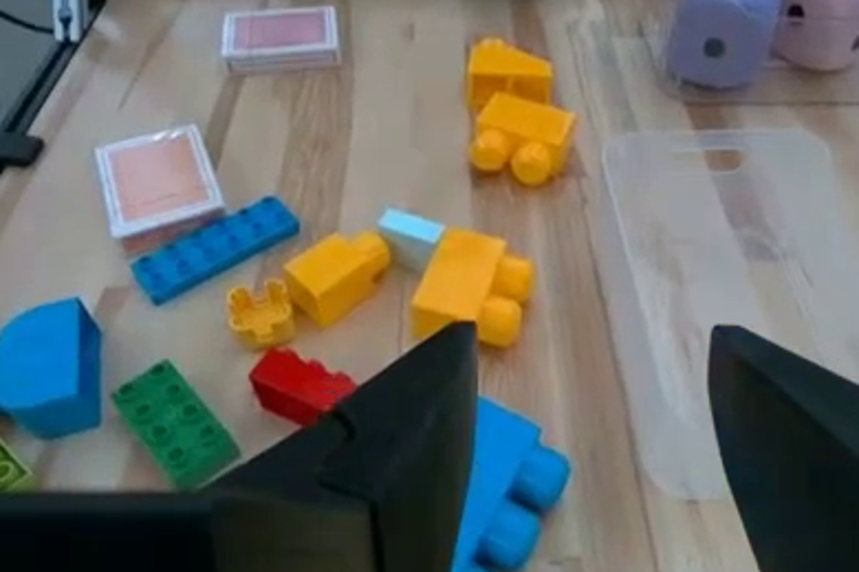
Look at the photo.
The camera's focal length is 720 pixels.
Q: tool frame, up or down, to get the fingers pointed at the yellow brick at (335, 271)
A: down
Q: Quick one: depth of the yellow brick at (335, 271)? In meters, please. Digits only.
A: 0.406
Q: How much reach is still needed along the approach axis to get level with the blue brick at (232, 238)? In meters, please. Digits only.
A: 0.318
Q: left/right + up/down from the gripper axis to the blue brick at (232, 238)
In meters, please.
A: left 0.195; down 0.105
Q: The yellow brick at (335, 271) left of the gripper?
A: yes
